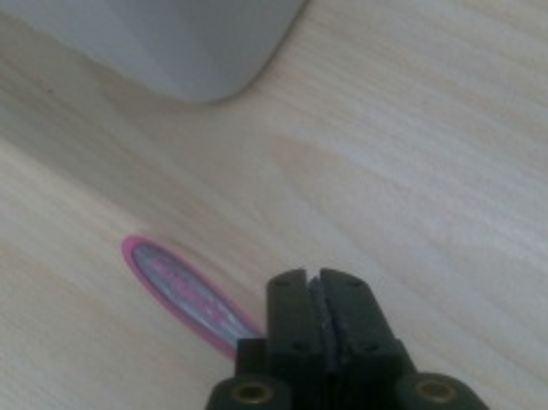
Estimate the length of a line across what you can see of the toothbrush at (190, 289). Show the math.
Actual size ≈ 1.4 cm
Endpoints: (171, 312), (201, 277)
Size in the image = √((201 − 171)² + (312 − 277)²) = 46 px
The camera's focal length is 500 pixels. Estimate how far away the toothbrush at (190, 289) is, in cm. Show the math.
Depth = focal length × actual size / size in the image = 500 × 1.4 / 46 = 15.2 cm
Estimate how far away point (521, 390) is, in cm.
13.1
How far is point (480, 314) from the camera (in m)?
0.133
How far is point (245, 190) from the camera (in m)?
0.143
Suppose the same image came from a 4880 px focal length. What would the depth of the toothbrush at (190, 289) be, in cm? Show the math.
Depth = focal length × actual size / size in the image = 4880 × 1.4 / 46 = 148.5 cm
